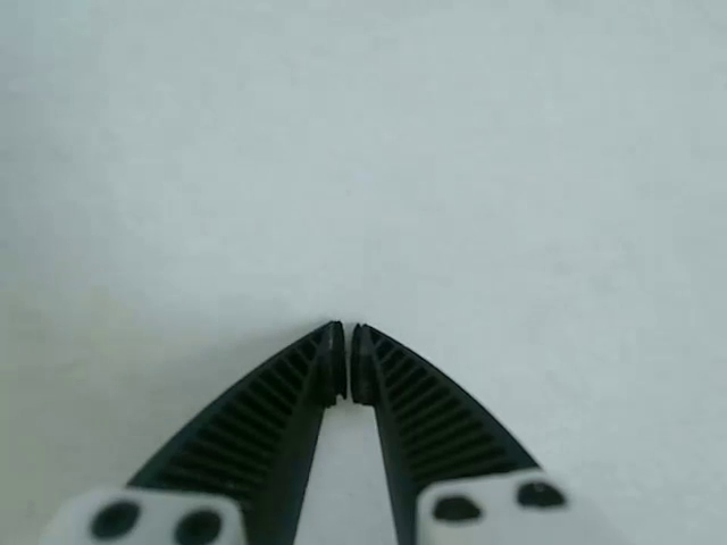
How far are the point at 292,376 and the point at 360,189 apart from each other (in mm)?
56

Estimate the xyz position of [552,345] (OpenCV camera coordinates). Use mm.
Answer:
(53, 22, 153)

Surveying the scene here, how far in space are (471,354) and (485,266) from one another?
26 millimetres

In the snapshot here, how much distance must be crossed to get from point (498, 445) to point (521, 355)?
6.9cm

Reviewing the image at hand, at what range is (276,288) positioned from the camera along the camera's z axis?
14.0cm

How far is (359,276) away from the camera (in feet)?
0.47

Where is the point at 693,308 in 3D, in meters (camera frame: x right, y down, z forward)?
(0.097, 0.011, 0.157)

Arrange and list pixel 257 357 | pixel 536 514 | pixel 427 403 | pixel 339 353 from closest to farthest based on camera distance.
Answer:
1. pixel 536 514
2. pixel 427 403
3. pixel 339 353
4. pixel 257 357

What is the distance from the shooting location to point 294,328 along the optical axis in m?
0.14

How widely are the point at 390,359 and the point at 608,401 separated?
0.281 ft

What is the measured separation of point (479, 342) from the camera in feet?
0.49

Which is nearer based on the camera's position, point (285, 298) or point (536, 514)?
point (536, 514)

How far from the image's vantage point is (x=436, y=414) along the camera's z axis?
9.5 centimetres

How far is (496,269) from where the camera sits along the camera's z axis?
0.15 meters

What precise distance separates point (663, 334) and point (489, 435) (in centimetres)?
9.7

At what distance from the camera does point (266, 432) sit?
0.304ft

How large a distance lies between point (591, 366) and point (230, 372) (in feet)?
0.35

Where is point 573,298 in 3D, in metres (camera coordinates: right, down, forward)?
(0.058, 0.007, 0.152)

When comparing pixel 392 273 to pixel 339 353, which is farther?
pixel 392 273

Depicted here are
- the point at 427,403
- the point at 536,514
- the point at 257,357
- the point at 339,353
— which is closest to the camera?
the point at 536,514

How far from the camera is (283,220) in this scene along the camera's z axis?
0.450 feet

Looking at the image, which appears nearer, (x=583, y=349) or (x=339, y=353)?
(x=339, y=353)

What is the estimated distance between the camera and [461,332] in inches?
5.86
